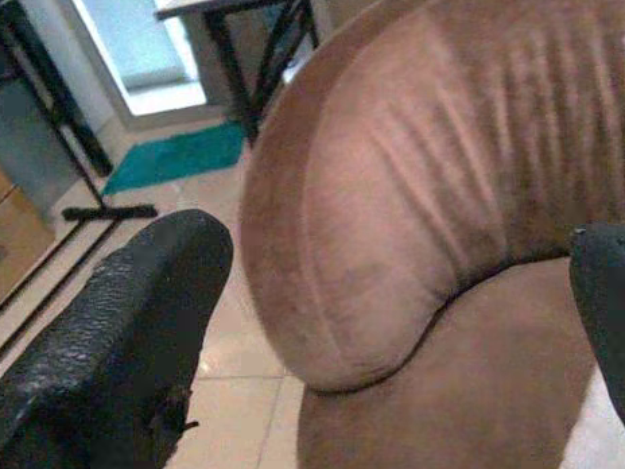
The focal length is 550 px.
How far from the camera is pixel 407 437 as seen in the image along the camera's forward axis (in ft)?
1.807

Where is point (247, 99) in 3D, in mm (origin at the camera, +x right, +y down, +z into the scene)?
(-114, -241, 972)

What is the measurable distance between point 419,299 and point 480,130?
0.683ft

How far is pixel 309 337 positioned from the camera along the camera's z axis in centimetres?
55.9

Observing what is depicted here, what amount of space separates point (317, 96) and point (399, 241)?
18.1 cm

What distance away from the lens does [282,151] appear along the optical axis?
1.861 ft

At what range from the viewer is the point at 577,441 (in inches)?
16.85

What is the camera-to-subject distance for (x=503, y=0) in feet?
1.963

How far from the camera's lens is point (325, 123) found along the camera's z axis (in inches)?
22.27

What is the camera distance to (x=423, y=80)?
0.600 m

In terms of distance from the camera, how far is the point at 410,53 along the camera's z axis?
602mm

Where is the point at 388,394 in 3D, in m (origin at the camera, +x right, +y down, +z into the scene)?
(0.084, 0.174, 0.603)

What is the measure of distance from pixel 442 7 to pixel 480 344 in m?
0.390

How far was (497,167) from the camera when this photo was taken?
0.628m

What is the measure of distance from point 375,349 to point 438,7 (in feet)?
1.299

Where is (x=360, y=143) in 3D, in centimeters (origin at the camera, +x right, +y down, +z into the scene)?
(5.1, -9.5, 56.7)

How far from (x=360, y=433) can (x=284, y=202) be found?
25.2 cm

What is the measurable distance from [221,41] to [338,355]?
586mm

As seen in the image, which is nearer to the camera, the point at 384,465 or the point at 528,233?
the point at 384,465

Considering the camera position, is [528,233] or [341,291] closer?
[341,291]
